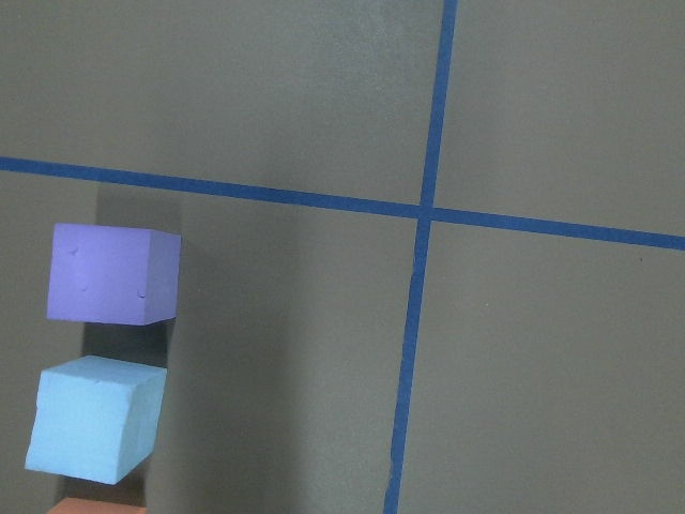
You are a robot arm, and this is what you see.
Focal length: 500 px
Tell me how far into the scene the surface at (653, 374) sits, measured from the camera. 366 millimetres
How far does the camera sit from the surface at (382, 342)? 367 millimetres
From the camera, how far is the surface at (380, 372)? 366 millimetres
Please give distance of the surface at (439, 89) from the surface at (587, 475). 307 millimetres
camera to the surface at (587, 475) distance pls 365 millimetres
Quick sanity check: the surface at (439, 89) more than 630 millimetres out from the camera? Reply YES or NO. NO
